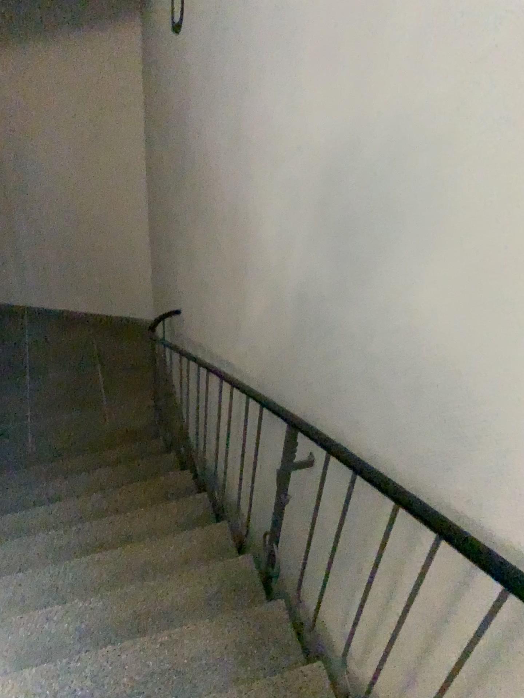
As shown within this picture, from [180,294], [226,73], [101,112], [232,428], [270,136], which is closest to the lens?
[270,136]

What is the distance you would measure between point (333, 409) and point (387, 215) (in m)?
0.68

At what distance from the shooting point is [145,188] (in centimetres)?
499

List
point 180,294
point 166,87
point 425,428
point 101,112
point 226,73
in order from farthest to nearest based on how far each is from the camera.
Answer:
point 101,112 → point 180,294 → point 166,87 → point 226,73 → point 425,428

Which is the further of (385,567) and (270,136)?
(270,136)

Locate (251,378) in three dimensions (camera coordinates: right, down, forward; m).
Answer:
(-0.04, 0.17, 2.65)

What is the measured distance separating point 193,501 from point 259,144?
1.97 metres

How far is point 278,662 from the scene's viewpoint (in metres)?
1.95

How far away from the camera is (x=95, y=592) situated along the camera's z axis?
7.87 feet

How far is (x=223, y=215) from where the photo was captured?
2.72 metres

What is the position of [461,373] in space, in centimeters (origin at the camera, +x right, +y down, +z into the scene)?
(40, 6, 116)

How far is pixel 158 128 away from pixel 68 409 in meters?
2.36

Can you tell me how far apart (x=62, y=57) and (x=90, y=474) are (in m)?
3.07

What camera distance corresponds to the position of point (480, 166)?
1033mm

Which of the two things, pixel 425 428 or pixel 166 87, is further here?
pixel 166 87

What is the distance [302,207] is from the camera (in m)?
1.83

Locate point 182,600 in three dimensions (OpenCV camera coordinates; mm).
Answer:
(-307, 1015, 2281)

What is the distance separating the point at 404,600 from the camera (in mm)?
1517

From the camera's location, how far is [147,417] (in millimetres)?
4590

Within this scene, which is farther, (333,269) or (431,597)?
(333,269)

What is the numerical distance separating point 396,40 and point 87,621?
2.18m

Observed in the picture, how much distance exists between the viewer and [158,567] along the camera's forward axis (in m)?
2.53

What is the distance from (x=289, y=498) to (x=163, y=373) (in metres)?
1.96
